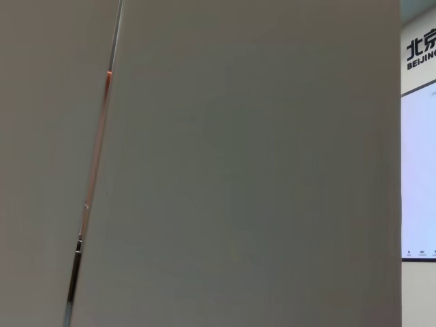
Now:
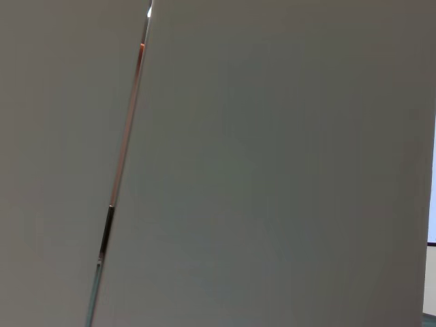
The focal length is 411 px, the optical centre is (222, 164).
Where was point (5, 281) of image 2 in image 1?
out of view
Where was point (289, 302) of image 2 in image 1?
out of view
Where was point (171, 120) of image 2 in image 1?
[141, 147]
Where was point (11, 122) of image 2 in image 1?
out of view
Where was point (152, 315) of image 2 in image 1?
out of view
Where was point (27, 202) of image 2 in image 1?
out of view
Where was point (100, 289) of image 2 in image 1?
out of view
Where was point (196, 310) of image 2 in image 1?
out of view
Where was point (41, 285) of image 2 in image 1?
out of view
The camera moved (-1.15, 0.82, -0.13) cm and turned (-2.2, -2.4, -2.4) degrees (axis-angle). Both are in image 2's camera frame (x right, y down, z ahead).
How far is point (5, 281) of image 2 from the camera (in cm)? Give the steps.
Same point in image 1: out of view, so can't triangulate
Depth by eye: about 37.2 cm
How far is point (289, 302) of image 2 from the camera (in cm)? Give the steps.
Same point in image 1: out of view, so can't triangulate
Depth by eye: about 47.0 cm
